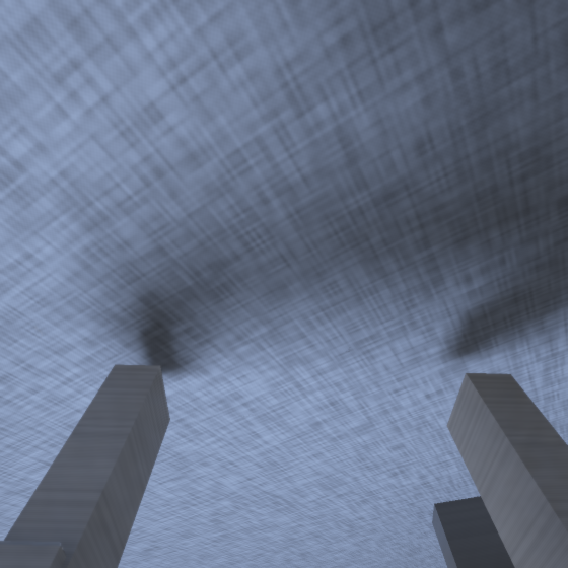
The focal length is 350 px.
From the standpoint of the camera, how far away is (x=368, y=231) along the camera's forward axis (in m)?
0.094

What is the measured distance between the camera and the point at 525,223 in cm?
9.6

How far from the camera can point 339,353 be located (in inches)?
4.95

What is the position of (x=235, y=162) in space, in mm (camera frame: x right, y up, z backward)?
(-11, 28, -80)

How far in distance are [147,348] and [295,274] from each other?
0.185 ft

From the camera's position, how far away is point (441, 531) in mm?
226

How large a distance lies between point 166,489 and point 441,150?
20.0 cm

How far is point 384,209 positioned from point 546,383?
4.70 inches

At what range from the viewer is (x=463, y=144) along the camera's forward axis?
0.266 feet

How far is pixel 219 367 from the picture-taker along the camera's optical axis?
126 millimetres

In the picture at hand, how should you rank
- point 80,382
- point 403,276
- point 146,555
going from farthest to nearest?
1. point 146,555
2. point 80,382
3. point 403,276

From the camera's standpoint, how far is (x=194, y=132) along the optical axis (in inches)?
2.96

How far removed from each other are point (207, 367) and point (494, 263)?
0.099 metres

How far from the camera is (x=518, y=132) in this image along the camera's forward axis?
8.0 centimetres

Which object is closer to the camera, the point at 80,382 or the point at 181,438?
the point at 80,382

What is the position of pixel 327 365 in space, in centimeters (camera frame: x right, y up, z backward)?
(1.6, -3.0, -13.0)

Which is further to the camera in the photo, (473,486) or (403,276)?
(473,486)
